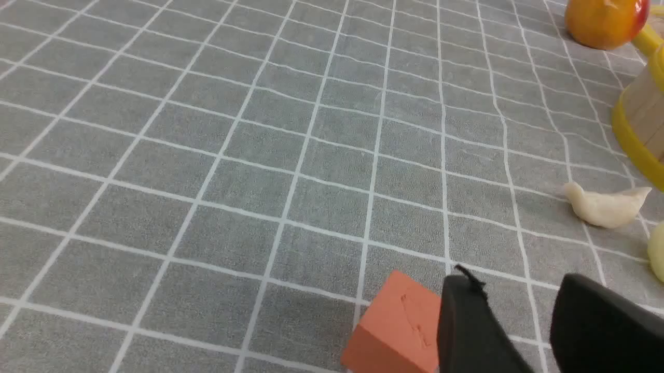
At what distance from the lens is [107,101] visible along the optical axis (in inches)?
11.66

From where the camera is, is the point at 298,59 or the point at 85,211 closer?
the point at 85,211

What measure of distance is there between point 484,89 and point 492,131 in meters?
0.06

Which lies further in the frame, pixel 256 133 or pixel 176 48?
pixel 176 48

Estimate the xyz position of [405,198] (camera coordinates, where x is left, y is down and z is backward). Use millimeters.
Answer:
(-44, 4, -291)

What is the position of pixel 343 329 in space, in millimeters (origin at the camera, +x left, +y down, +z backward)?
(-4, 65, -221)

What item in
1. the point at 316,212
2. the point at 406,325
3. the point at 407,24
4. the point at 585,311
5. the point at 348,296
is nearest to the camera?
the point at 585,311

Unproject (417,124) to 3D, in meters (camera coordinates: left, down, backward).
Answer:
(-0.061, -0.051, -0.348)

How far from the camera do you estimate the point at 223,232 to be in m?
0.24

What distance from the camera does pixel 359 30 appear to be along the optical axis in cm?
43.2

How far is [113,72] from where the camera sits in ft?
1.04

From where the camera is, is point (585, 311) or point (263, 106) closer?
point (585, 311)

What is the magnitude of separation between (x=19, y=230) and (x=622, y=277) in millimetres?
329

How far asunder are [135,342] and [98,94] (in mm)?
174

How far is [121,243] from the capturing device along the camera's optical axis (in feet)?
0.75

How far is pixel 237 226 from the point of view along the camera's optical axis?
25.0cm

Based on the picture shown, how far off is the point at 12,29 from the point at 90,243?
20.3 centimetres

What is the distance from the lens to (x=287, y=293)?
8.98 inches

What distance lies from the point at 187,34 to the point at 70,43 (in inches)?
3.22

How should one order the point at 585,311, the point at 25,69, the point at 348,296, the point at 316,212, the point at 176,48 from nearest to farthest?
1. the point at 585,311
2. the point at 348,296
3. the point at 316,212
4. the point at 25,69
5. the point at 176,48

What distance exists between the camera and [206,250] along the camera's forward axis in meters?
0.23

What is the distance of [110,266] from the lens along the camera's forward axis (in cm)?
22.0

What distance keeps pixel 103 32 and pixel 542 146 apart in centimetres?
34.0
